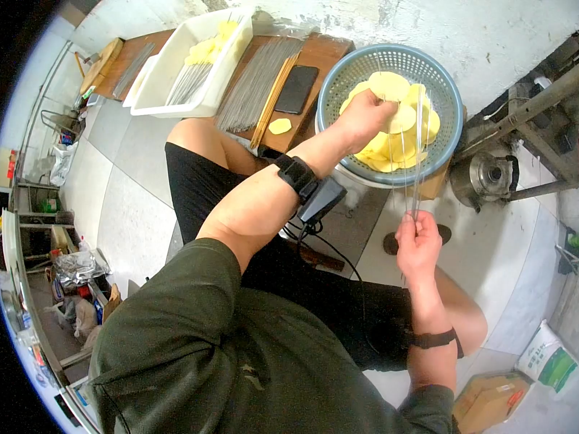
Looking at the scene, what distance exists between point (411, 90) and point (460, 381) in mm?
1298

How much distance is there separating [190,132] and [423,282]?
48.9cm

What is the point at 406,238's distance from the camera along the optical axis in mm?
306

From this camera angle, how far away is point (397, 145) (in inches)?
18.82

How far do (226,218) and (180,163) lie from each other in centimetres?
20.3

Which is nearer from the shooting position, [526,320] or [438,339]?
[438,339]

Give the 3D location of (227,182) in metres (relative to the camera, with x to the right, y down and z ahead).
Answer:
(-0.122, -0.065, 0.417)

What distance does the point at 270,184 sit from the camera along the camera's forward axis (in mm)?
283

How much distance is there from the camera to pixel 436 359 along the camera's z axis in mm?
251

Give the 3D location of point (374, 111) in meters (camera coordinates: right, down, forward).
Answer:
(0.115, -0.151, 0.273)

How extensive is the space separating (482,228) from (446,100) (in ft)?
1.980

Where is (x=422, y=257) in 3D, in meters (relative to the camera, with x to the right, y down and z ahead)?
(0.193, 0.062, 0.282)

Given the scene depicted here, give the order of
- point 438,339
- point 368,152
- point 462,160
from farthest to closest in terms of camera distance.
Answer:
point 462,160
point 368,152
point 438,339

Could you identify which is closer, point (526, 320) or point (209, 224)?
point (209, 224)

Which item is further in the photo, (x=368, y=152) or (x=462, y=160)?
(x=462, y=160)

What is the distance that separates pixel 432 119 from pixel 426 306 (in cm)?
43.3

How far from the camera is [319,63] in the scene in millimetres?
515

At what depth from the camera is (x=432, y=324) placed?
27.6cm

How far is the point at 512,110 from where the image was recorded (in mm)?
275

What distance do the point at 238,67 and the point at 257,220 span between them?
0.566m

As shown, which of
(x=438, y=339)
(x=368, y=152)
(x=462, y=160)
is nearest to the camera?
(x=438, y=339)

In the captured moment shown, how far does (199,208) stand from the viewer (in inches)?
15.57

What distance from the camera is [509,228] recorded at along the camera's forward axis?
60.1 centimetres
